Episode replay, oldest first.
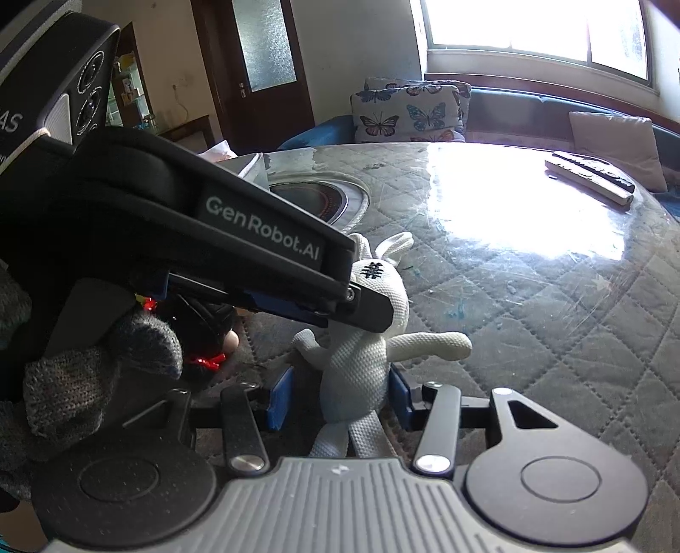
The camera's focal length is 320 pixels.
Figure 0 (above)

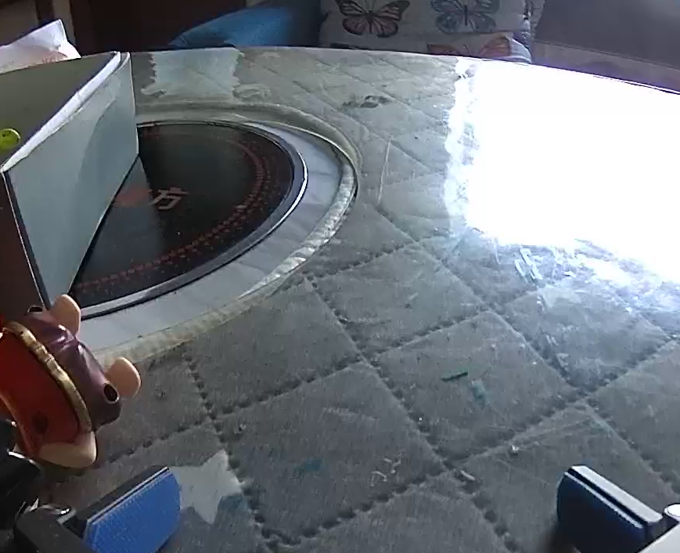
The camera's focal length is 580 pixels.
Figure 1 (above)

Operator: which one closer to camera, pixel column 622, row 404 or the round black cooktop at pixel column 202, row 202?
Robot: Pixel column 622, row 404.
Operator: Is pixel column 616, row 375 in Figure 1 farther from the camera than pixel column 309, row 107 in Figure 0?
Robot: No.
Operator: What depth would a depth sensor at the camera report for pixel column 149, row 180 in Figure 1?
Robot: 32.3 cm.
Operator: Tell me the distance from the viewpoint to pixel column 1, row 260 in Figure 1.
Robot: 19.1 cm.
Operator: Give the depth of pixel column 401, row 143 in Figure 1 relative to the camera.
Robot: 34.4 cm.
